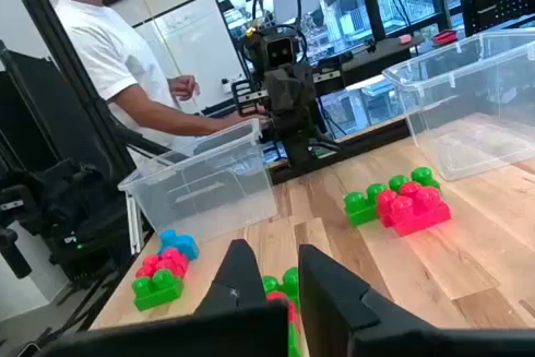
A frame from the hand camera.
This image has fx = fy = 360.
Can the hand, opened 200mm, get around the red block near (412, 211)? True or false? true
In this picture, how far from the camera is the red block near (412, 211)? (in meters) I'd say 0.413m.
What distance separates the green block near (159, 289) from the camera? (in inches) Depth: 18.8in.
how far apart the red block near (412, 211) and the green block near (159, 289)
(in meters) My estimate is 0.339m.
